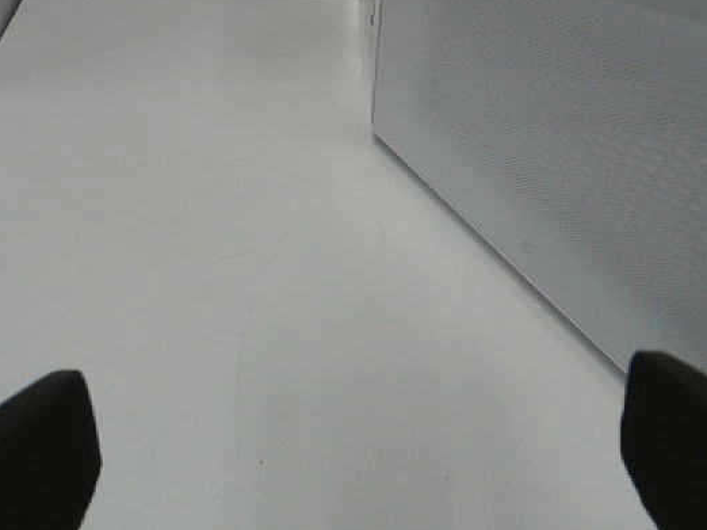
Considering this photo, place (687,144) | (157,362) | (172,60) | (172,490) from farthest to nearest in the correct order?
(172,60) → (157,362) → (172,490) → (687,144)

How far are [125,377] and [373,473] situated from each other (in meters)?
0.16

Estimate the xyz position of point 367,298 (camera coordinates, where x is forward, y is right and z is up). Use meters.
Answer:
(0.441, 0.009, -0.022)

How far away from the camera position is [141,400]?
388mm

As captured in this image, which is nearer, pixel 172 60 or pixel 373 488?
pixel 373 488

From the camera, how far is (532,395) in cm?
39.7

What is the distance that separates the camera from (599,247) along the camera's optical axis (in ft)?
1.23

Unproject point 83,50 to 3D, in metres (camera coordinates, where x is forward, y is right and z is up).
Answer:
(0.626, -0.251, 0.199)

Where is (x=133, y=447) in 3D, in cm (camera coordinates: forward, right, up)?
(36.9, -12.0, -9.9)

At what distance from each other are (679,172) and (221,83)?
16.25 inches

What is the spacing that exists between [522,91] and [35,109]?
408 mm

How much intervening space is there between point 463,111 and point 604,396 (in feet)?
0.65

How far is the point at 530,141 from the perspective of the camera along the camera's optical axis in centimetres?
38.8

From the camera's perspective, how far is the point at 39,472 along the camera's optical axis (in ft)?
0.34

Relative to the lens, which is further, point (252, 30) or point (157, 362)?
point (252, 30)

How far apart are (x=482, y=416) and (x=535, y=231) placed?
120mm

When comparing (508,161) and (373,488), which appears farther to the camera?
(508,161)

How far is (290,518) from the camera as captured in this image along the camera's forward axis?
34.5 centimetres

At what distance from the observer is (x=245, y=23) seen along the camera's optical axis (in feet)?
2.19

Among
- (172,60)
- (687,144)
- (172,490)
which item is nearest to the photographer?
(687,144)

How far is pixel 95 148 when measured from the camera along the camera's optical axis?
53.4cm

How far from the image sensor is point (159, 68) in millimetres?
611

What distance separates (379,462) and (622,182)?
19.6 centimetres
